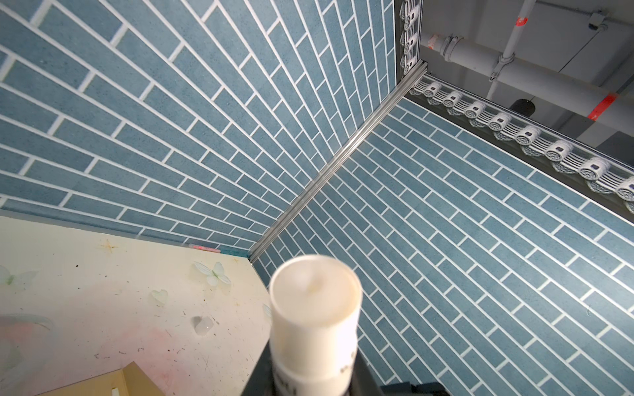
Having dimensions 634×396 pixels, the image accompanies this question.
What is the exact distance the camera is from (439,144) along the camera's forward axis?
0.73 metres

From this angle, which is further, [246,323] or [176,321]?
[246,323]

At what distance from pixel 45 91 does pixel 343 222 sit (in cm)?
71.9

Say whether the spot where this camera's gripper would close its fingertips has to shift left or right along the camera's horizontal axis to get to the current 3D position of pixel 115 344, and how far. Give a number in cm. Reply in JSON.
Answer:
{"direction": "left", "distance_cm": 29.2}

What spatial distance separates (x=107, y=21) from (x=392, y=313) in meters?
0.83

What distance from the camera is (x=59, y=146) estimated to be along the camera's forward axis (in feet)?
1.19

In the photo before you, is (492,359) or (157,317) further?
(492,359)

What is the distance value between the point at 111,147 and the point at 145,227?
211 mm

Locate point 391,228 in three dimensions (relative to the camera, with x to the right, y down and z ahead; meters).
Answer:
(0.273, 0.039, 0.729)

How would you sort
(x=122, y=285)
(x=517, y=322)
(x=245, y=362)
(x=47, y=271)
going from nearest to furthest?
(x=47, y=271) < (x=122, y=285) < (x=245, y=362) < (x=517, y=322)

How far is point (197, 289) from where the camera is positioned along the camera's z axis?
54.3cm

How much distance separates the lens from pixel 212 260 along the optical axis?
67.1 cm

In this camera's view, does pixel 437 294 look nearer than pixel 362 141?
Yes

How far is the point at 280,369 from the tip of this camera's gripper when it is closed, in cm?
3.3

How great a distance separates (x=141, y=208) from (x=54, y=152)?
0.17 m

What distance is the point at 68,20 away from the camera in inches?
11.51

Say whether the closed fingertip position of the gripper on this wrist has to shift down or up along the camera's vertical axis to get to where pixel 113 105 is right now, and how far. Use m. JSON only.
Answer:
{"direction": "up", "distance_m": 0.225}

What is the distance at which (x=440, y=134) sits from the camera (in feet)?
2.40

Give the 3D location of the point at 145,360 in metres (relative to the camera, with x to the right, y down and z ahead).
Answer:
(-0.257, 0.211, 0.349)

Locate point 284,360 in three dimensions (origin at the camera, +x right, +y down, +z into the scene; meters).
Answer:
(-0.006, 0.036, 0.059)

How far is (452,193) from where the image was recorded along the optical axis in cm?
68.0

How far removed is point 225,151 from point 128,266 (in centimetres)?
30.6

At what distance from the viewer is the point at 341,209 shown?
81.2 cm

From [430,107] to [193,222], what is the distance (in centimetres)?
84.6

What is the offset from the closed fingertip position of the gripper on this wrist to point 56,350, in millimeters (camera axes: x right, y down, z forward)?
(-322, 108, 188)

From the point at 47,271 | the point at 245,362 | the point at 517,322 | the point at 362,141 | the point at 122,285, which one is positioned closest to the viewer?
the point at 47,271

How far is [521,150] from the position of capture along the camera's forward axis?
63.6cm
